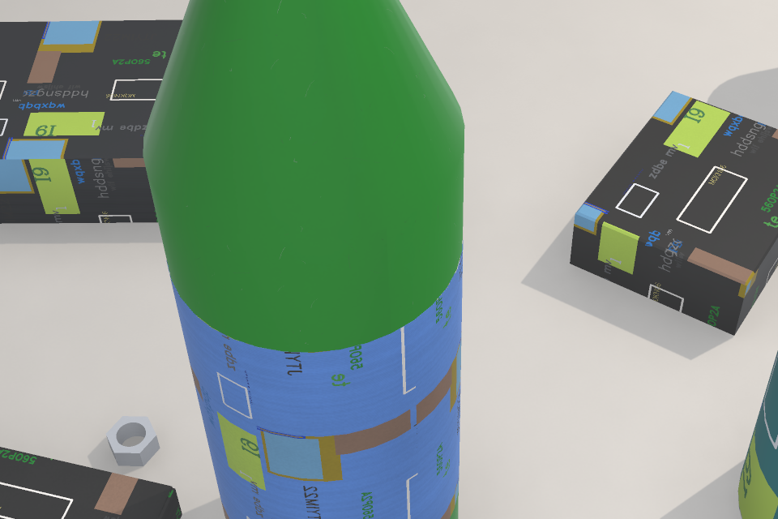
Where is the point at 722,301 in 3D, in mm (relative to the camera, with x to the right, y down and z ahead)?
(126, 16, 489)

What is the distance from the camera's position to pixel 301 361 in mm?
308

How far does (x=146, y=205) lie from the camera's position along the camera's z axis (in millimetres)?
542

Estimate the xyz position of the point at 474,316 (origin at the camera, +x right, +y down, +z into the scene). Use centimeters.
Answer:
(3.4, 2.3, 50.9)

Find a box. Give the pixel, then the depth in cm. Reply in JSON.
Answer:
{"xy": [687, 213], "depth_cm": 50.2}

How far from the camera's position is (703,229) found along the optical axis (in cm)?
49.6

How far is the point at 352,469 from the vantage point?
1.124ft

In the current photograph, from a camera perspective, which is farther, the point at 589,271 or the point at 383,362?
the point at 589,271

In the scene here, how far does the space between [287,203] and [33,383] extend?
0.828 feet

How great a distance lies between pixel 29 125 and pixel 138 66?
0.055 m

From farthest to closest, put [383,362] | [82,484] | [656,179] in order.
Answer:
[656,179] → [82,484] → [383,362]

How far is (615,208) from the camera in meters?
0.505

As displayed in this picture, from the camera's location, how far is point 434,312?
1.043 ft

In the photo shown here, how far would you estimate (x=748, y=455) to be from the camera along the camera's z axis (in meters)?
0.430

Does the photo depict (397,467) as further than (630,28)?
No

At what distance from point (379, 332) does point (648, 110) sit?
1.049 feet

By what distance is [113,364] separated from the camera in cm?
49.8

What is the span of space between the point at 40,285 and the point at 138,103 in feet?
0.283
